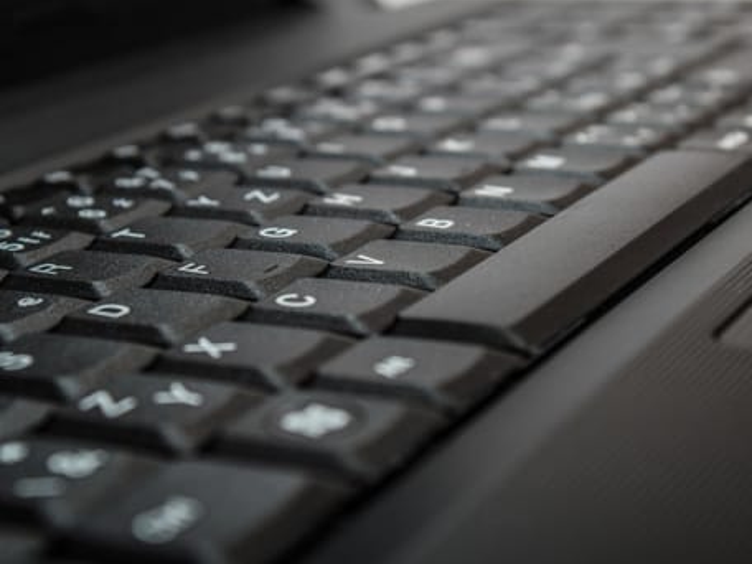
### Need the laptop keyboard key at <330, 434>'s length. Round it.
about 2 centimeters

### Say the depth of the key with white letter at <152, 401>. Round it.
about 18 centimeters

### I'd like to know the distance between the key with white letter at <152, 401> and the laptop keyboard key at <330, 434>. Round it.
about 2 centimeters

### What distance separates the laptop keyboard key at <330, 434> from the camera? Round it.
about 18 centimeters

